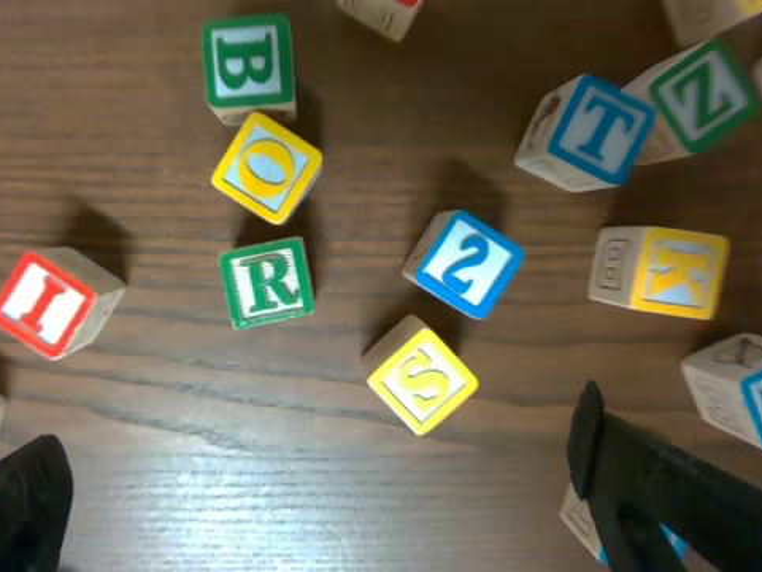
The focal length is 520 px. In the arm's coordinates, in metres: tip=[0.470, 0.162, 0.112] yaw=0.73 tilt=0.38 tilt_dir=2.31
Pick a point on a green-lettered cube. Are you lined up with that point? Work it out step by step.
Green-lettered cube: at (246, 42)
Where the gripper would land: (313, 352)
Gap right in the image ≈ -0.023 m
Gap up in the image ≈ 0.113 m
Image right, in the arm's axes = (cos(yaw), sin(yaw)) = (cos(0.73), sin(0.73)) = (0.745, 0.667)
Image up, in the arm's axes = (-sin(yaw), cos(yaw)) = (-0.667, 0.745)
Move = gap right · image right + gap up · image up = -0.023 · (0.745, 0.667) + 0.113 · (-0.667, 0.745) = (-0.093, 0.069) m
New position = tip + move = (0.470, 0.162) + (-0.093, 0.069) = (0.377, 0.231) m
Length of the move = √((-0.093)² + 0.069²) = 0.116 m
Lined up (within 0.02 m)? 0.116 ≥ 0.02, so no
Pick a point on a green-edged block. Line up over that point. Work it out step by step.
Green-edged block: at (264, 269)
Where the gripper would land: (313, 352)
Gap right in the image ≈ -0.017 m
Gap up in the image ≈ 0.035 m
Image right, in the arm's axes = (cos(yaw), sin(yaw)) = (cos(0.73), sin(0.73)) = (0.745, 0.667)
Image up, in the arm's axes = (-sin(yaw), cos(yaw)) = (-0.667, 0.745)
Move = gap right · image right + gap up · image up = -0.017 · (0.745, 0.667) + 0.035 · (-0.667, 0.745) = (-0.036, 0.015) m
New position = tip + move = (0.470, 0.162) + (-0.036, 0.015) = (0.434, 0.177) m
Length of the move = √((-0.036)² + 0.015²) = 0.039 m
Lined up before the move (within 0.02 m)? 0.039 ≥ 0.02, so no
